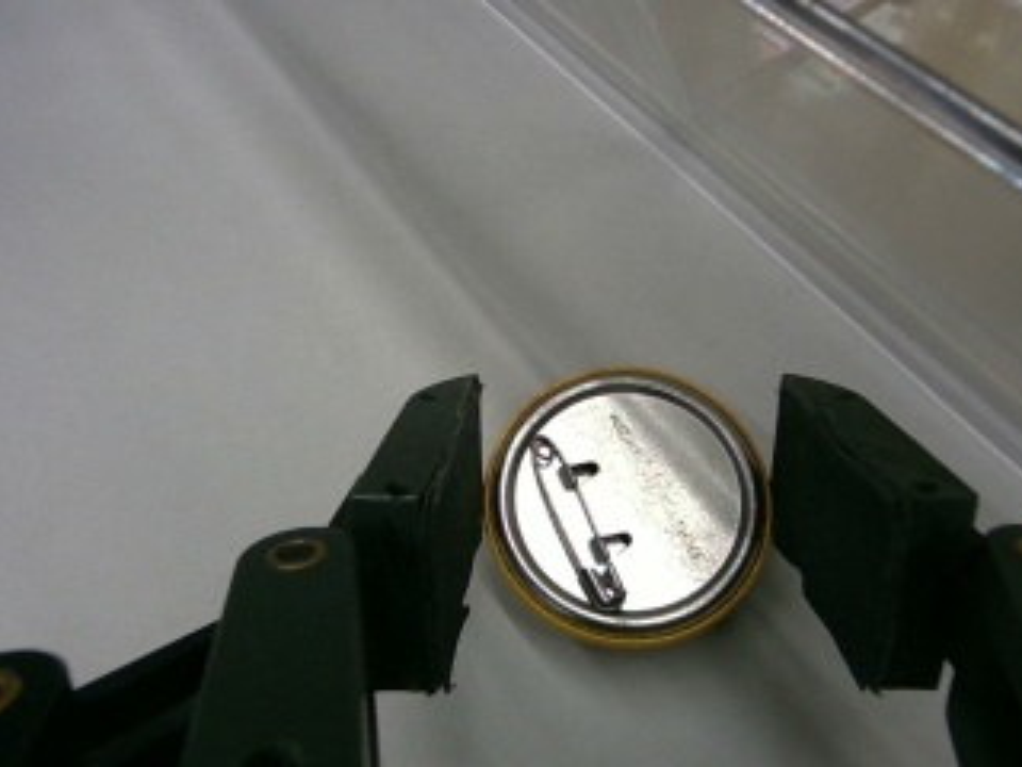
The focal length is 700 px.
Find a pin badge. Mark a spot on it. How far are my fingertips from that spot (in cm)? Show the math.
Where the fingertips would meet: at (625, 423), depth ≈ 11.2 cm
Pin badge: at (630, 506), depth ≈ 8.8 cm
Forward = object depth − fingertip depth = 8.8 − 11.2 = -2.4 cm
Right of the fingertips ≈ -0.1 cm
Down from the fingertips ≈ 0.9 cm
Total distance = √(forward² + right² + down²) = √((-2.4)² + (-0.1)² + 0.9²) = 2.6 cm
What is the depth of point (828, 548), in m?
0.08
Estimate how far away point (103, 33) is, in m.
0.18
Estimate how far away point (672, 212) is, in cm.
14.7
